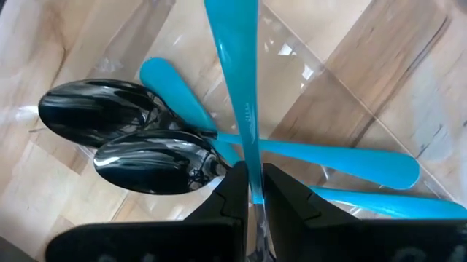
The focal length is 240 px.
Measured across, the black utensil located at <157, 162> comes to 36 mm.
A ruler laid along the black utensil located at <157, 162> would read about 70 mm.
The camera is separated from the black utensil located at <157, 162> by 127 mm.
